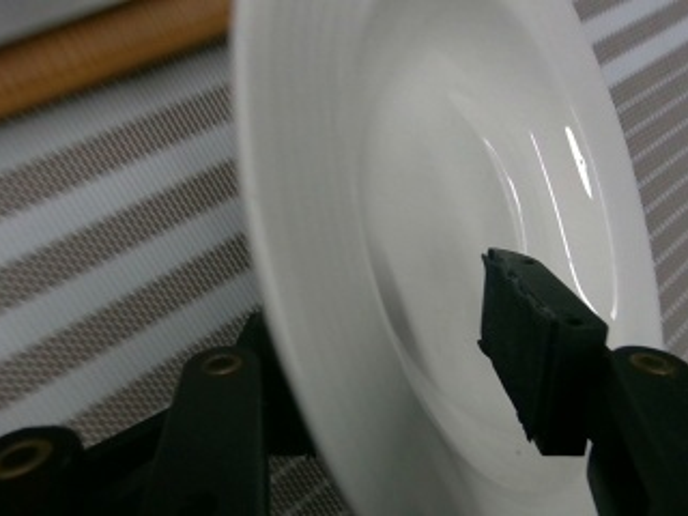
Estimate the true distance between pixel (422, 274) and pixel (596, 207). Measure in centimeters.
Just about 7.7 cm.

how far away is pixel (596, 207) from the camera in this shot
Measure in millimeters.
179 mm.

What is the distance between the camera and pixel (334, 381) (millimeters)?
It's 74 mm away.

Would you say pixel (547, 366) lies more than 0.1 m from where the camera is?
No.

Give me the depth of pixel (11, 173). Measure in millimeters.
Roughly 132 mm.

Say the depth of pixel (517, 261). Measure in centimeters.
9.7 cm or so.

